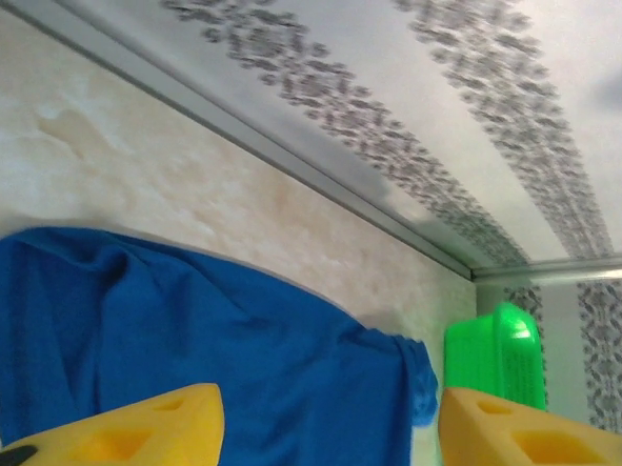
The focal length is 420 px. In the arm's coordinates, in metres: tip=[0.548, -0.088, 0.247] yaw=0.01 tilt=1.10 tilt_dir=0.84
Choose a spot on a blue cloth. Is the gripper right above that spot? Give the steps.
Blue cloth: at (114, 321)
Where the gripper would land: (8, 381)
Error right in the picture ≈ 0.052 m
Error up in the picture ≈ 0.036 m
Picture right, in the arm's axes = (cos(yaw), sin(yaw)) = (cos(0.01), sin(0.01)) = (1.000, 0.010)
Picture up, in the arm's axes = (-sin(yaw), cos(yaw)) = (-0.010, 1.000)
Move = error right · picture right + error up · picture up = 0.052 · (1.000, 0.010) + 0.036 · (-0.010, 1.000) = (0.052, 0.037) m
New position = tip + move = (0.548, -0.088) + (0.052, 0.037) = (0.600, -0.051) m
Length of the move = √(0.052² + 0.037²) = 0.064 m
Lined up (within 0.02 m)? 0.064 ≥ 0.02, so no
